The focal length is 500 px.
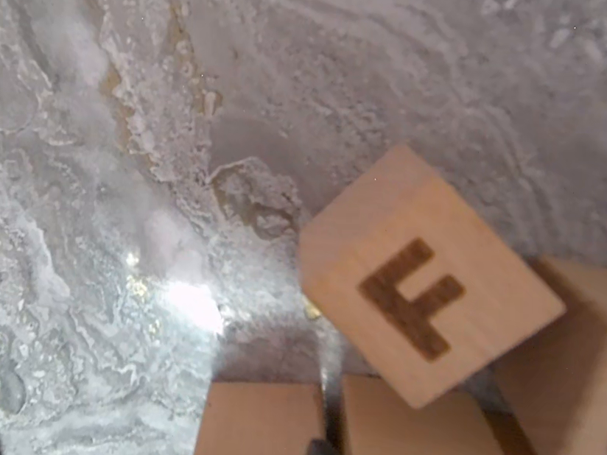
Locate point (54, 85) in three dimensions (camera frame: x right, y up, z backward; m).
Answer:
(-0.061, 0.033, -0.110)

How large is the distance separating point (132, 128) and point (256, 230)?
1.50 inches

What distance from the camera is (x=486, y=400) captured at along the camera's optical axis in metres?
0.138

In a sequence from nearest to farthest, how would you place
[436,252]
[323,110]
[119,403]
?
[436,252], [323,110], [119,403]

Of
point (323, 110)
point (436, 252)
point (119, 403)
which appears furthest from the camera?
point (119, 403)

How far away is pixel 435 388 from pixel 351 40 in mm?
65

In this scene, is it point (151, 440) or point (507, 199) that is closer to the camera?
point (507, 199)

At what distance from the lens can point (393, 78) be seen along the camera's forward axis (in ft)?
0.373

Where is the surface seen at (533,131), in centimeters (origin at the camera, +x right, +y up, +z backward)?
(4.3, 1.9, -11.8)

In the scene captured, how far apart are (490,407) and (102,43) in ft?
0.398

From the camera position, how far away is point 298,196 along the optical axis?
0.397 feet

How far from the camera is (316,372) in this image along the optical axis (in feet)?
0.446

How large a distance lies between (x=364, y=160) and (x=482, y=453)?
5.9 centimetres

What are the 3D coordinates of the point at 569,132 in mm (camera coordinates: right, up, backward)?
(49, 18, -119)

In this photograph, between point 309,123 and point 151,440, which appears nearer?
point 309,123

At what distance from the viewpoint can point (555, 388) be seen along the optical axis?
0.365ft

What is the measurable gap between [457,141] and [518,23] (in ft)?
0.076

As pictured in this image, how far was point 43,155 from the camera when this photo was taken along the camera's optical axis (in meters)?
0.116

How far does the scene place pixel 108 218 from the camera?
12.2 cm

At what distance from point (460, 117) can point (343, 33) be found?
0.095 feet

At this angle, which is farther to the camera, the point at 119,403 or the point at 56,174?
the point at 119,403

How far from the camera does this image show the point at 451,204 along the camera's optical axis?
0.092 metres

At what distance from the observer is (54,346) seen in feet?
0.437
